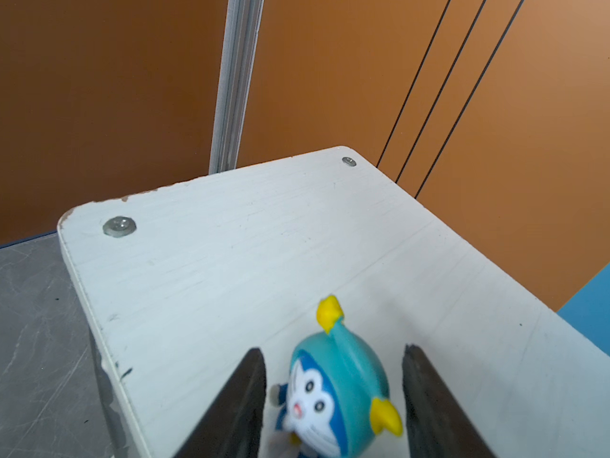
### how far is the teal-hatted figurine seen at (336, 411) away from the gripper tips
The separation between the fingertips and the teal-hatted figurine seen at (336, 411) measures 0.019 meters.

